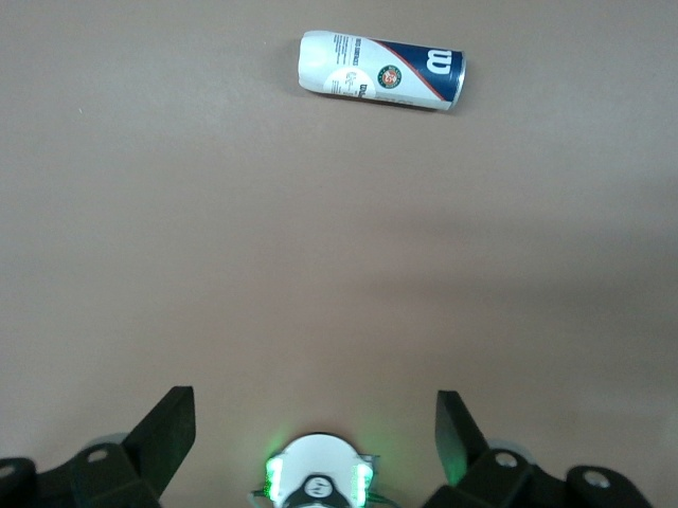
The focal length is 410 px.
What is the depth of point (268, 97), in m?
0.592
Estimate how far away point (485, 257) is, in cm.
65.6
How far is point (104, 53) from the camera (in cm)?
57.6
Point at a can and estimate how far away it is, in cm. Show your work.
Position in the image: (340, 64)
Edge pixels: (299, 58), (462, 82)
Span in the image = sqrt((462 - 299)^2 + (82 - 58)^2) = 165 px
Real span: about 21.0 cm
Depth = focal length * real span / span in the image = 410 * 21.0 / 165 = 52.2 cm
